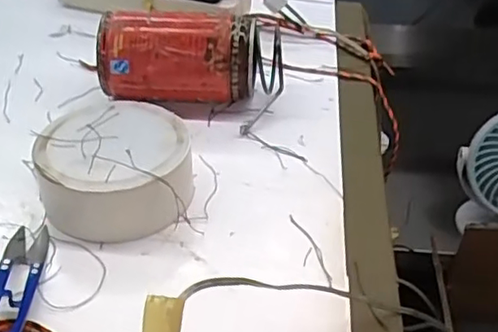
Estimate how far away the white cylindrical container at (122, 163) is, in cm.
36.1
